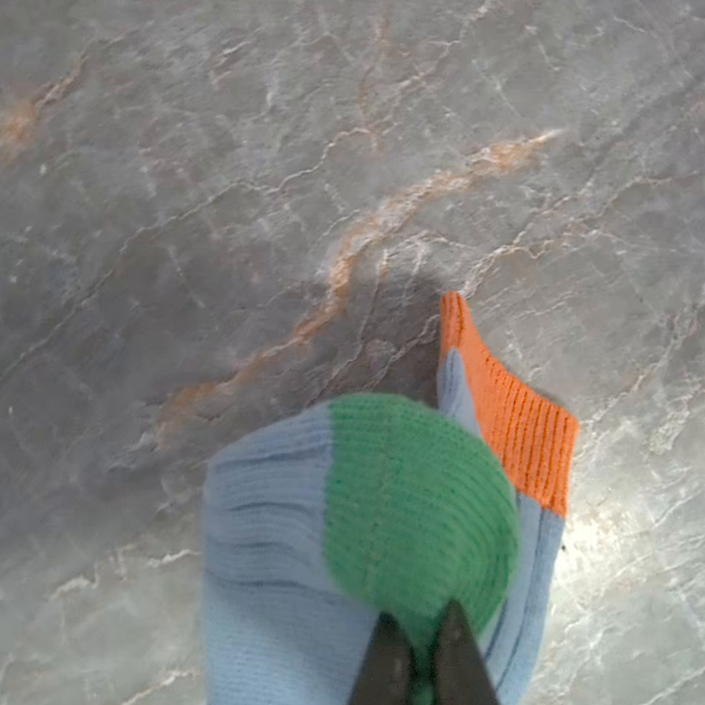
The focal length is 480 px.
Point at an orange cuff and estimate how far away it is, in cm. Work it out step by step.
Location: (530, 428)
Edges: (442, 297), (568, 487)
Size in pixels = sqrt((568 - 442)^2 + (487 - 297)^2) = 228 px
Real size: about 8.0 cm
Distance = focal length * real size / size in pixels = 480 * 8.0 / 228 = 16.8 cm
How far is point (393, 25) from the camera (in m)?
0.17
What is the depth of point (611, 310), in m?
0.18
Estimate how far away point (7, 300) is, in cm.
15.5
